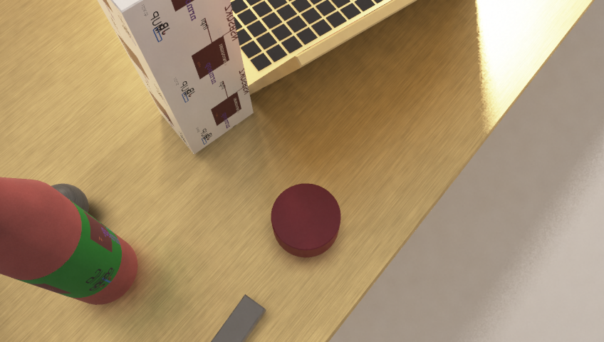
Measured from the camera, the cylinder at pixel <305, 220> is 41.3 centimeters away.
Measured from the camera, pixel <134, 52> is 35.0 centimeters away.
Measured from the camera, pixel <130, 50> is 36.3 centimeters away.
Measured from the camera, pixel <49, 273> is 30.9 centimeters away.
